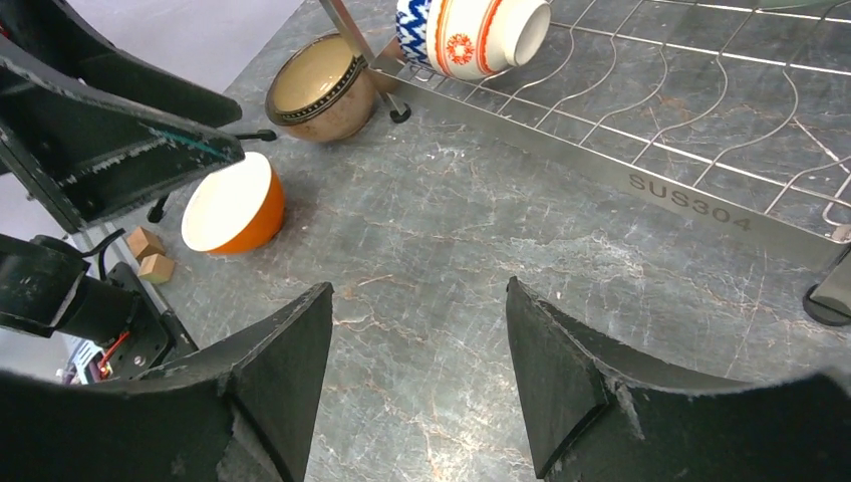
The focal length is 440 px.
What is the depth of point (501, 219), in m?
0.352
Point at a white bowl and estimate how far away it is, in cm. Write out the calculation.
Pixel: (486, 32)
Opposite edges: (428, 40), (542, 40)
Span in pixels = 542 - 428 = 114 px
Physical span ≈ 8.8 cm
Depth = focal length × physical span / span in pixels = 440 × 8.8 / 114 = 34.0 cm
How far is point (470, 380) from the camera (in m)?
0.301
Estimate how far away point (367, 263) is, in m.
0.391
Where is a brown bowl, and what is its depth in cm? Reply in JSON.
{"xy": [320, 97], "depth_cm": 42.4}
